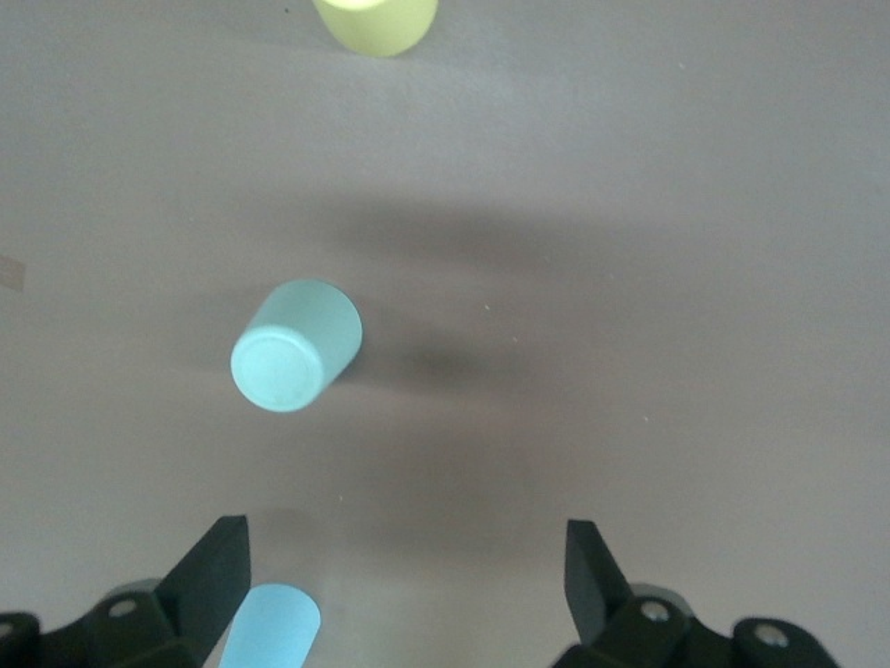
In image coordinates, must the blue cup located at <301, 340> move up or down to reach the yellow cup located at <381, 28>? Up
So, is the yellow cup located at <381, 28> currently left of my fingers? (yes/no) Yes
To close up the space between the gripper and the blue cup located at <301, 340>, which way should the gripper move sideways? Left
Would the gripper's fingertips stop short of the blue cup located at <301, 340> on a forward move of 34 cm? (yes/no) No
